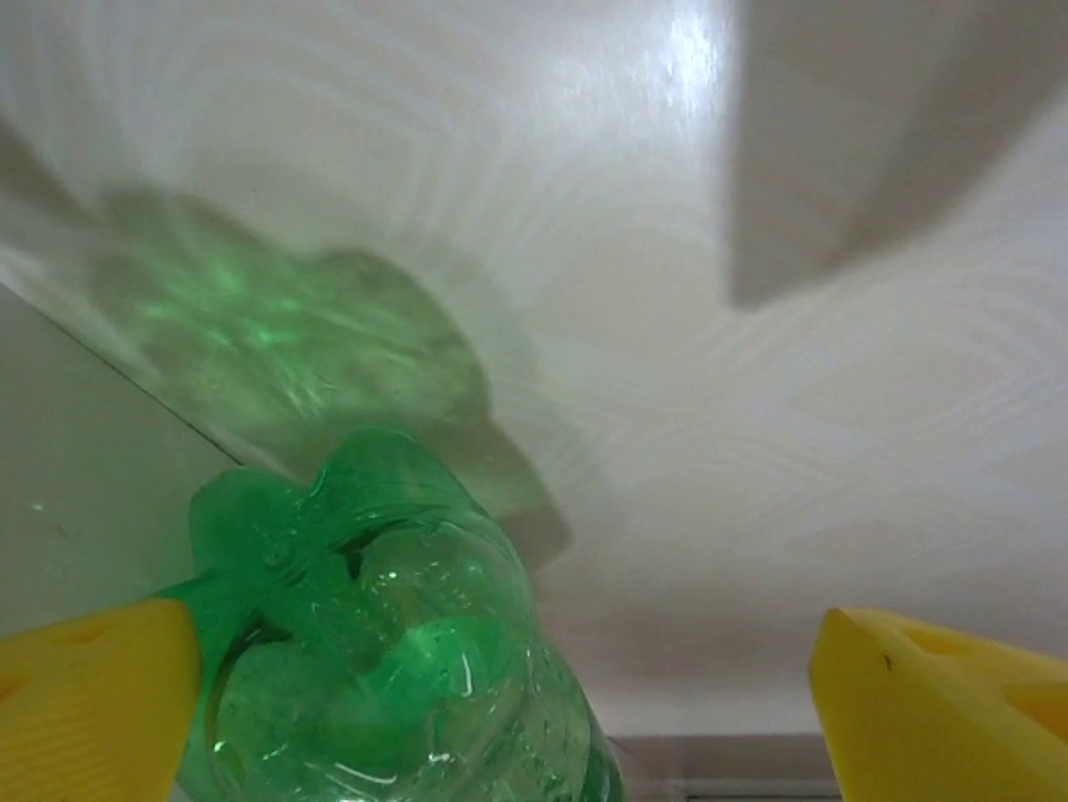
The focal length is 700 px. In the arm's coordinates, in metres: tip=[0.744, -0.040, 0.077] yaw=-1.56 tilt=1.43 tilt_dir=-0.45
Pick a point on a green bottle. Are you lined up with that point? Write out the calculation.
Green bottle: at (393, 694)
Spot straight below the gripper: (402, 648)
Offset right in the image ≈ 0.002 m
Offset up in the image ≈ -0.006 m
Image right, in the arm's axes = (cos(yaw), sin(yaw)) = (cos(-1.56), sin(-1.56)) = (0.011, -1.000)
Image up, in the arm's axes = (-sin(yaw), cos(yaw)) = (1.000, 0.011)
Move = offset right * image right + offset up * image up = 0.002 * (0.011, -1.000) + (-0.006) * (1.000, 0.011) = (-0.006, -0.002) m
New position = tip + move = (0.744, -0.040) + (-0.006, -0.002) = (0.738, -0.042) m
Distance to move = sqrt((-0.006)^2 + (-0.002)^2) = 0.006 m
Lined up (within 0.02 m)? 0.006 < 0.02, so yes
